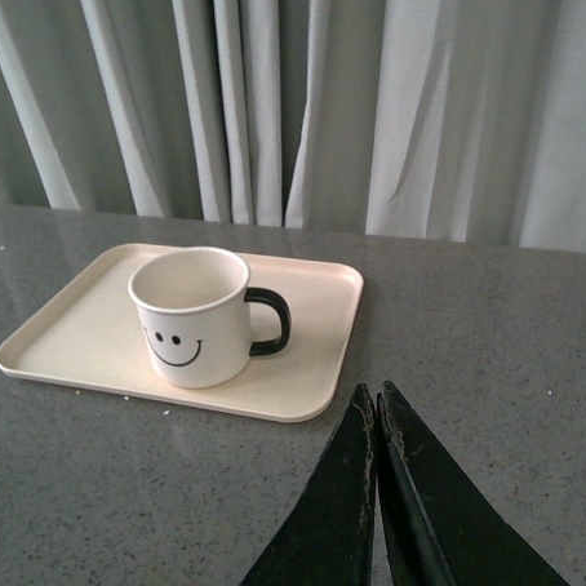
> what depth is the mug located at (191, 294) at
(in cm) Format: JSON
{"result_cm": 44.1}
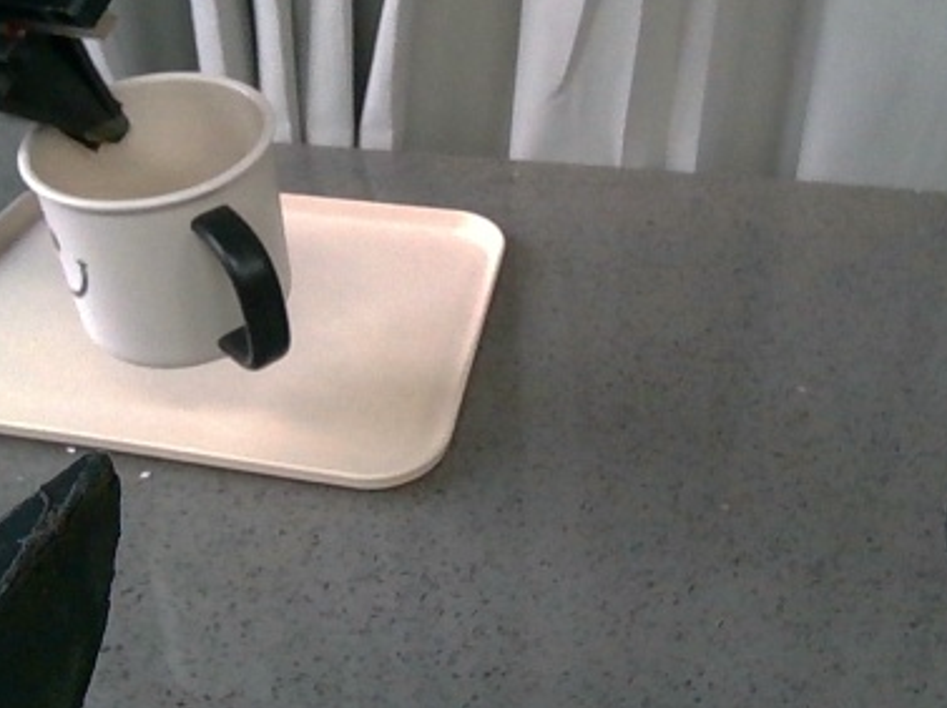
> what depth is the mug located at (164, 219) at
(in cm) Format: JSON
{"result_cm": 36.9}
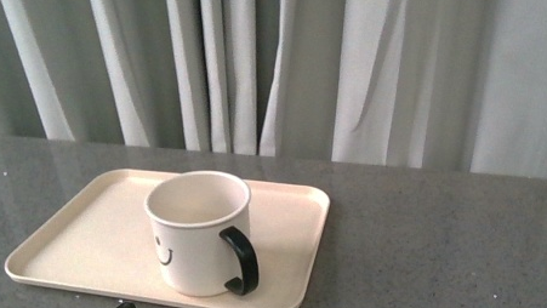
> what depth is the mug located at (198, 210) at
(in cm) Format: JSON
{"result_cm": 47.9}
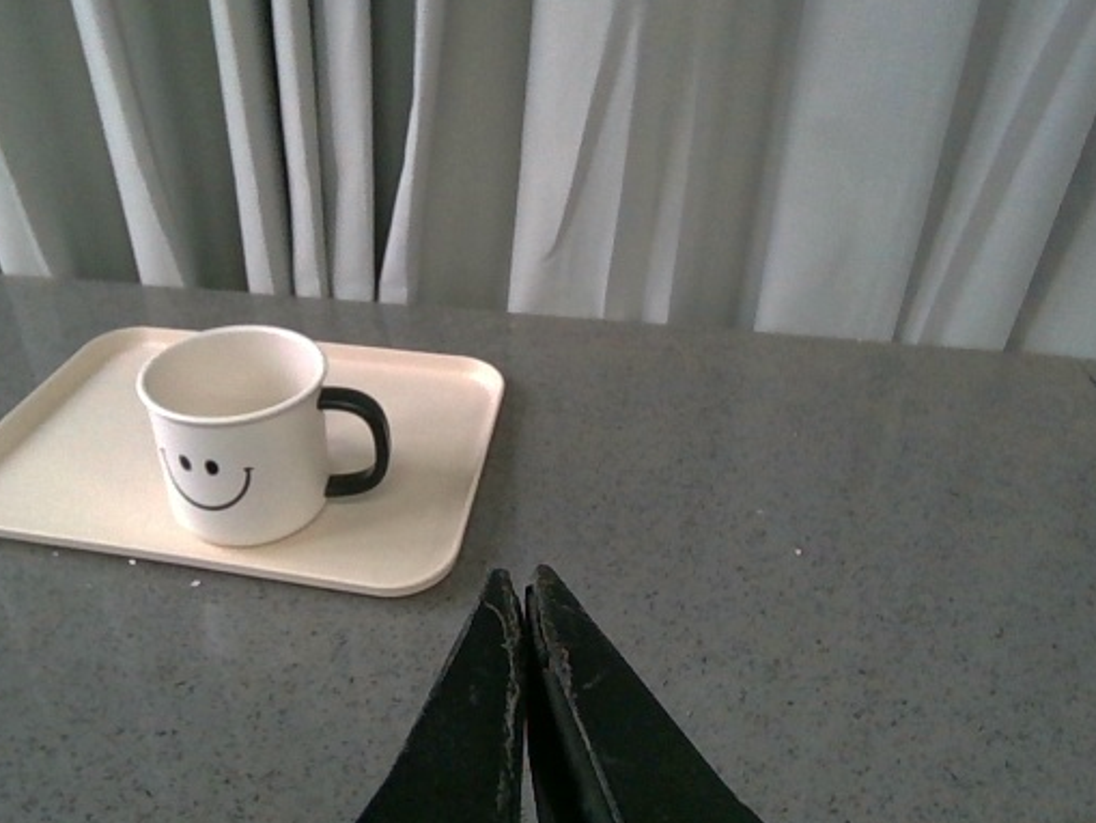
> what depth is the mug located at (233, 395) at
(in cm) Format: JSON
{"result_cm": 47.0}
